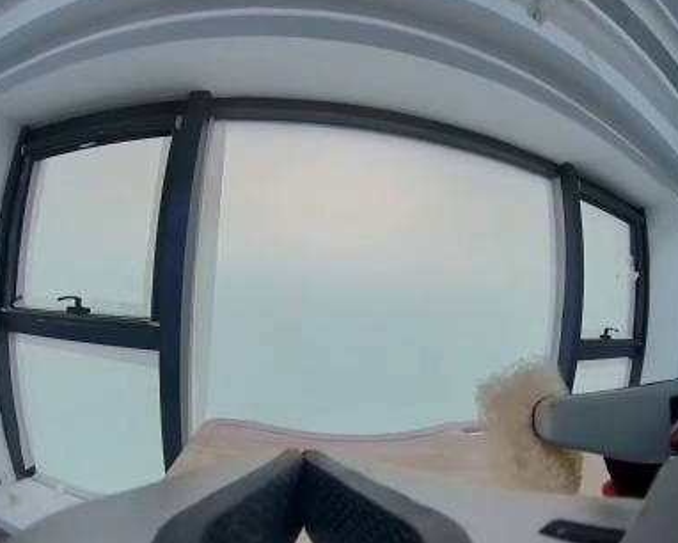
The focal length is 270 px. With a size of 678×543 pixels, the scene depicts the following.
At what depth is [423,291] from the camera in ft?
3.19

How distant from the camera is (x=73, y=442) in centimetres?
63.0

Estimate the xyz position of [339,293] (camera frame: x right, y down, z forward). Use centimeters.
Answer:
(0.4, 7.6, 92.4)

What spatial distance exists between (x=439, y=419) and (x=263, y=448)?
777 millimetres

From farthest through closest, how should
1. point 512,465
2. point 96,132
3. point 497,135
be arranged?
point 497,135 > point 96,132 > point 512,465

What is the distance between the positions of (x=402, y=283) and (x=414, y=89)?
26.70 inches

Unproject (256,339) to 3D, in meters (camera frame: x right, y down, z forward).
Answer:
(-0.281, 0.232, 0.862)

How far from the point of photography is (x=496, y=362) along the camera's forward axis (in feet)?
3.26

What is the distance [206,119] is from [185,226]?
425mm

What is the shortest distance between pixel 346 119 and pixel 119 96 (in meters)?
0.87

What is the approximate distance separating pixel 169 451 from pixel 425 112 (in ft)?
5.09

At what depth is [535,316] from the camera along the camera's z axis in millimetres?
1046

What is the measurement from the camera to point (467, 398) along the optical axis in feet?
3.14

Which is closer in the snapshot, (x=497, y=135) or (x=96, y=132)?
(x=96, y=132)

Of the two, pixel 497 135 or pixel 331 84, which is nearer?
pixel 331 84

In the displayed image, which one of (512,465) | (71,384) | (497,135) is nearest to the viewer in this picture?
(512,465)

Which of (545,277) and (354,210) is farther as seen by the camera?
(545,277)

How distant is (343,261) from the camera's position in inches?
37.00

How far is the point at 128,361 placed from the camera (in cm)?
72.7

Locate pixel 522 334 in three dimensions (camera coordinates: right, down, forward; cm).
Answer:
(78.8, 24.2, 102.8)

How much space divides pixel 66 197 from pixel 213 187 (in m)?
0.66

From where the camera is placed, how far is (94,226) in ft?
2.57

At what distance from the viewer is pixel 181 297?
2.445ft
